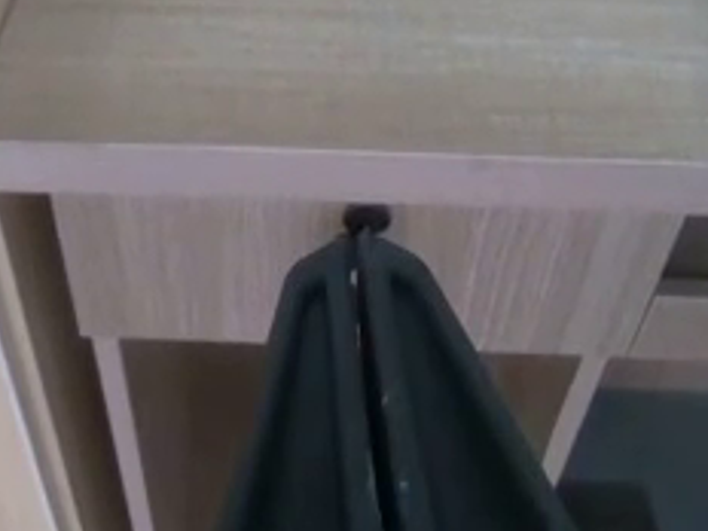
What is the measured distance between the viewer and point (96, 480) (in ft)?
2.27

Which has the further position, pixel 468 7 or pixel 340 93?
pixel 468 7

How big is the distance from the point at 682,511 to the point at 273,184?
90.9 centimetres

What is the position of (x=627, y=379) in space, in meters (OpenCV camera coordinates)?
(0.339, 0.148, 1.297)

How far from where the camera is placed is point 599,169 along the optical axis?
0.45 meters

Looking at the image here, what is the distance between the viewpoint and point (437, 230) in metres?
0.49

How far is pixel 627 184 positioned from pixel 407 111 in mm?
102

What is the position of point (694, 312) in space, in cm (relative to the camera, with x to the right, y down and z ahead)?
(17.6, 2.6, 54.5)

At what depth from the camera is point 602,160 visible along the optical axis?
44.9 centimetres

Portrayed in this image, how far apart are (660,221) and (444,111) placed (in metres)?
0.12

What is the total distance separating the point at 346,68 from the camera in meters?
0.48

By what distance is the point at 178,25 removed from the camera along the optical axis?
19.27 inches

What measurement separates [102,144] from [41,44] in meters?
0.08

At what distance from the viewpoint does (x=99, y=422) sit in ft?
2.21

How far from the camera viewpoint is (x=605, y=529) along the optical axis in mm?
1162

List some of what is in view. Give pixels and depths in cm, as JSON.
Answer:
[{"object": "drawer", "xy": [190, 273], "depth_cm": 50.2}]
